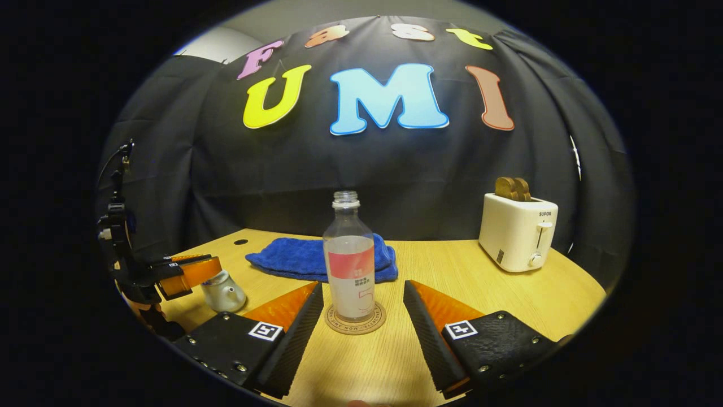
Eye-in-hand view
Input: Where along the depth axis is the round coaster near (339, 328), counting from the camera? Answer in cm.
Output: 19.4 centimeters
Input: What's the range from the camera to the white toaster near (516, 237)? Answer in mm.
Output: 232 millimeters
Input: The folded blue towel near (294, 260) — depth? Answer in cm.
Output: 35.7 centimeters
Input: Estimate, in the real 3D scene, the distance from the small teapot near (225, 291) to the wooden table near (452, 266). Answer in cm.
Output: 42.7 centimeters
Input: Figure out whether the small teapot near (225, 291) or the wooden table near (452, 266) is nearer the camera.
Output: the small teapot
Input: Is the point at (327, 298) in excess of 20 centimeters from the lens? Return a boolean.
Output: true
